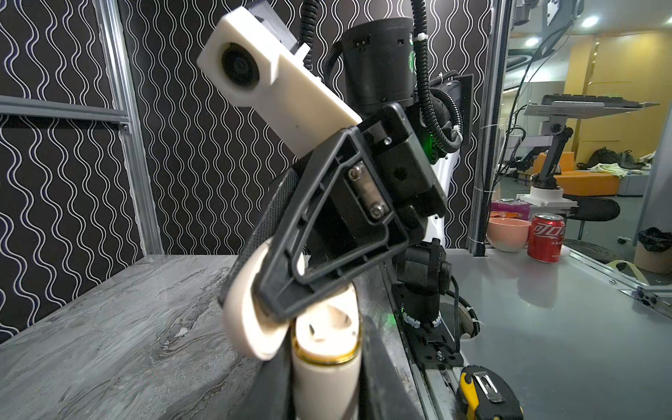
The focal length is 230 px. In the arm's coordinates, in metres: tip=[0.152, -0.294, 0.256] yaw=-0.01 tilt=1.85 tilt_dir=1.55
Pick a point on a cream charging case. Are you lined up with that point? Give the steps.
Cream charging case: pixel (327, 327)
Going straight down, the gripper lands at: (328, 332)
Error right in the image ≈ 0.001 m
Error up in the image ≈ -0.019 m, ignoring height (the point only appears above the landing spot because of the viewpoint)
Image right, in the arm's axes = (cos(yaw), sin(yaw)) = (cos(-0.01), sin(-0.01)) = (1.000, -0.010)
Image up, in the arm's axes = (-sin(yaw), cos(yaw)) = (0.010, 1.000)
Move = error right × image right + error up × image up = 0.001 × (1.000, -0.010) + (-0.019) × (0.010, 1.000) = (0.001, -0.019) m
Target = tip + move = (0.152, -0.294) + (0.001, -0.019) = (0.153, -0.313) m
Distance to move = √(0.001² + (-0.019)²) = 0.019 m
Lined up (within 0.02 m)? 0.019 < 0.02, so yes
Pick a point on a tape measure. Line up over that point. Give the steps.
Tape measure: pixel (487, 396)
Going straight down, the gripper lands at: (328, 332)
Error right in the image ≈ 0.181 m
Error up in the image ≈ 0.145 m, ignoring height (the point only appears below the landing spot because of the viewpoint)
Image right, in the arm's axes = (cos(yaw), sin(yaw)) = (cos(-0.01), sin(-0.01)) = (1.000, -0.010)
Image up, in the arm's axes = (-sin(yaw), cos(yaw)) = (0.010, 1.000)
Move = error right × image right + error up × image up = 0.181 × (1.000, -0.010) + 0.145 × (0.010, 1.000) = (0.182, 0.143) m
Target = tip + move = (0.152, -0.294) + (0.182, 0.143) = (0.334, -0.151) m
Distance to move = √(0.182² + 0.143²) = 0.231 m
Lined up to begin with (within 0.02 m)? 0.231 ≥ 0.02, so no
